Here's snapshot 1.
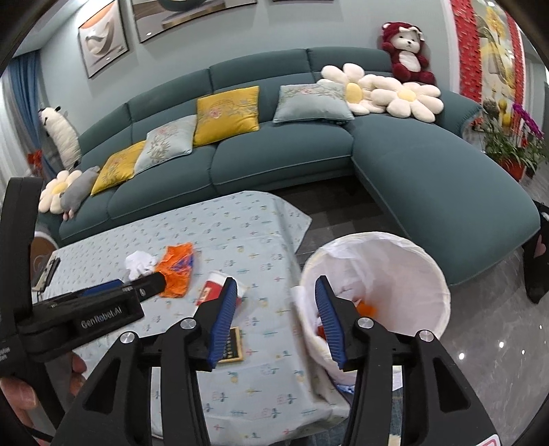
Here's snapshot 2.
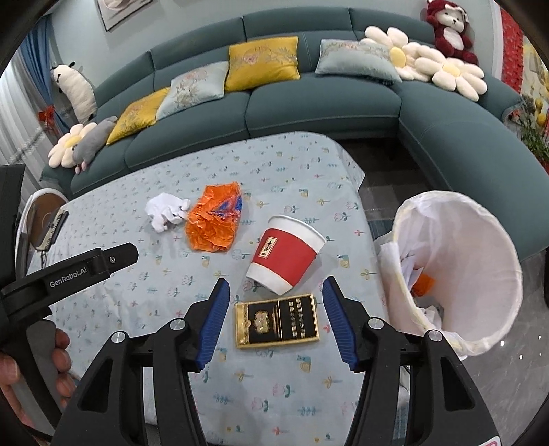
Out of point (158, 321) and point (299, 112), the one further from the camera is point (299, 112).
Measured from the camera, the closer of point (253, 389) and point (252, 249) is point (253, 389).
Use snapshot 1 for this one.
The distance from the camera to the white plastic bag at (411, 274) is 34.0cm.
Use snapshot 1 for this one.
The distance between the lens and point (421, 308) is 30.5cm.
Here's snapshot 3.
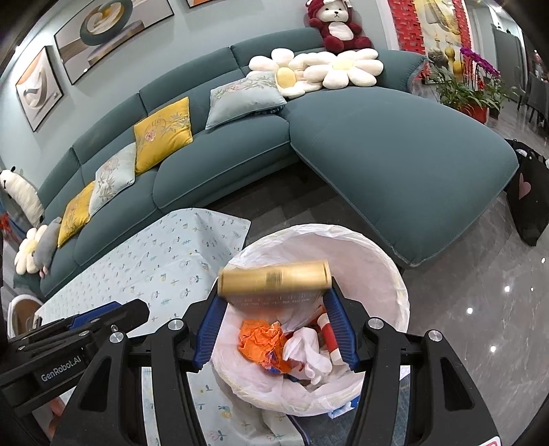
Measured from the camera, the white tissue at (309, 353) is 30.0cm away.
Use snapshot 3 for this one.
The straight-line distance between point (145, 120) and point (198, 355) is 145.2cm.
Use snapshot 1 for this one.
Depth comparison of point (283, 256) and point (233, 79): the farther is point (233, 79).
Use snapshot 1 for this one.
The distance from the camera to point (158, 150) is 103.2cm.
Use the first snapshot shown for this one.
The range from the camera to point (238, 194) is 58.6cm.
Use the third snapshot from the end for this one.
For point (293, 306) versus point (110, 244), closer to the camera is point (293, 306).
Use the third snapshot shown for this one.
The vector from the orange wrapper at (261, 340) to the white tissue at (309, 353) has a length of 8.2cm.
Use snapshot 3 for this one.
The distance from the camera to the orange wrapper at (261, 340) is 29.7cm.
